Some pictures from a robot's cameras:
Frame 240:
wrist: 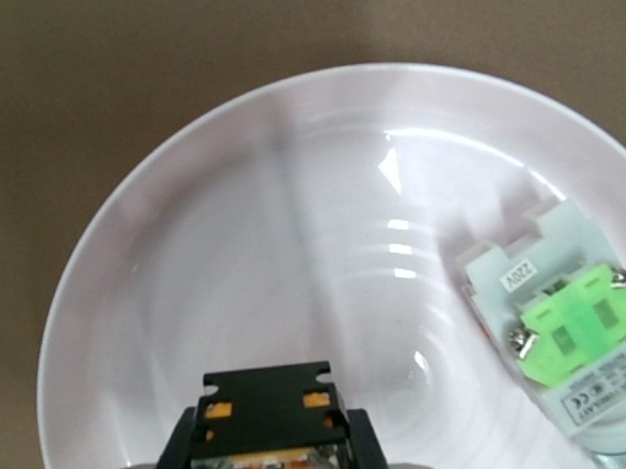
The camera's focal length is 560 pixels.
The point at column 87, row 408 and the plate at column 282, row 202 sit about 3.1 inches from each other.
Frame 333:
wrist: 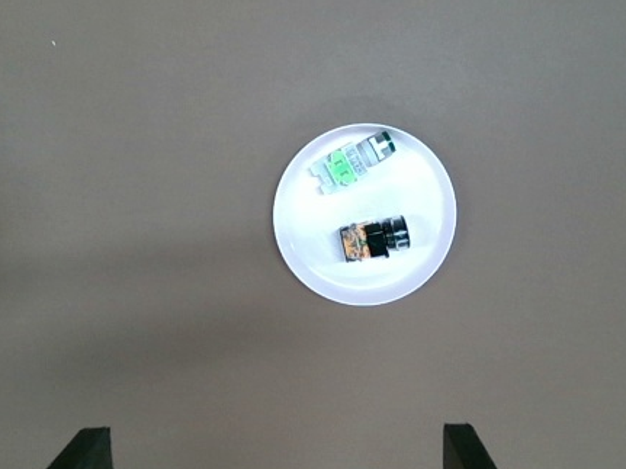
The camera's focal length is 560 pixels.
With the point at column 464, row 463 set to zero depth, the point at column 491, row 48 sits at 17.0 inches.
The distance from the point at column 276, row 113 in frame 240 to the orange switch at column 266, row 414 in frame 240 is 2.9 inches.
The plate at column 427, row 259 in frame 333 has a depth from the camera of 22.9 inches.
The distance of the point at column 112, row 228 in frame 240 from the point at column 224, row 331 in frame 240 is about 1.7 inches.
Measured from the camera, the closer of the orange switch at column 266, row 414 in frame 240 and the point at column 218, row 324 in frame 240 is the orange switch at column 266, row 414 in frame 240.
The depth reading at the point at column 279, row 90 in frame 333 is 22.1 inches.
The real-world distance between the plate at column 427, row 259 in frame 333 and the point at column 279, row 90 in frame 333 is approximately 9.0 inches.
